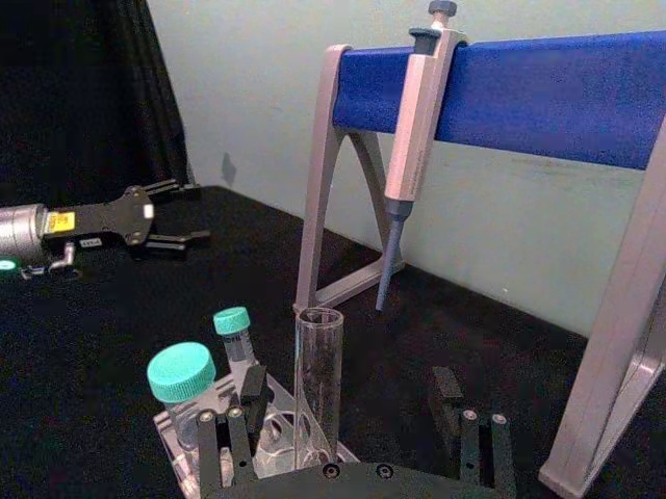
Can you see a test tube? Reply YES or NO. YES
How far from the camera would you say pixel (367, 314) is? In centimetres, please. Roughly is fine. Estimated at 46 centimetres.
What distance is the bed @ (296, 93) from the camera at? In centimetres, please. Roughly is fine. This photo doesn't show any bed.
